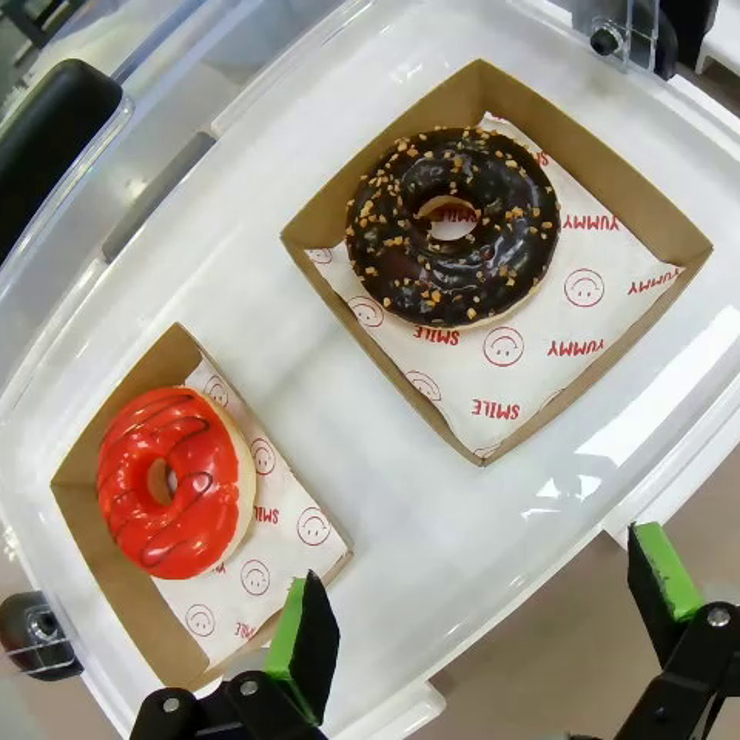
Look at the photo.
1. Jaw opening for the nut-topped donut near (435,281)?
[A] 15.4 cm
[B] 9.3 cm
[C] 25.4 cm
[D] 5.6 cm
B
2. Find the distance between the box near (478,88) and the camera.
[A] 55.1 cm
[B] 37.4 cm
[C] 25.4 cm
C
